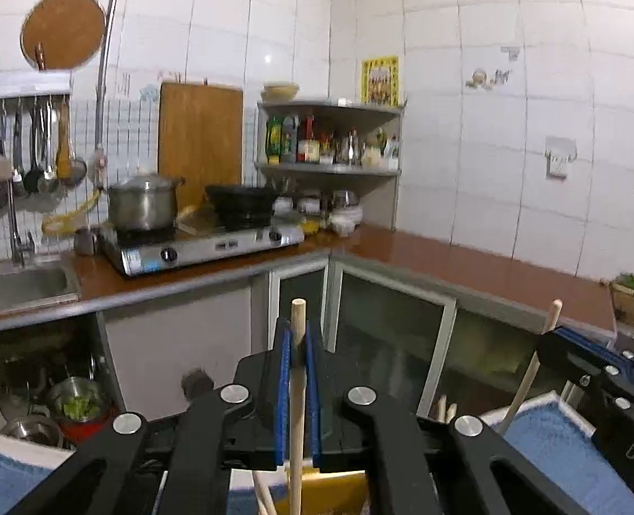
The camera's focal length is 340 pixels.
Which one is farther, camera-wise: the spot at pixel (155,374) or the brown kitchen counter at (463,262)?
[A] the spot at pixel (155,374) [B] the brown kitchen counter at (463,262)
B
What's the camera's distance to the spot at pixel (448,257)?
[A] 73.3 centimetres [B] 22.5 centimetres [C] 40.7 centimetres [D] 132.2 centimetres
D
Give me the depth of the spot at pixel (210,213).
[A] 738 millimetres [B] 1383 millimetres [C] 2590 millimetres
B
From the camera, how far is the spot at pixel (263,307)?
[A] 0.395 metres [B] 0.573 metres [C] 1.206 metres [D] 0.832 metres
C
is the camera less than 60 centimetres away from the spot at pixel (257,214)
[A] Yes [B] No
B
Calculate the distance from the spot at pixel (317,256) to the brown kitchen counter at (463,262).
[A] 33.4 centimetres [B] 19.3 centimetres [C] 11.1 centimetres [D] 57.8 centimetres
D
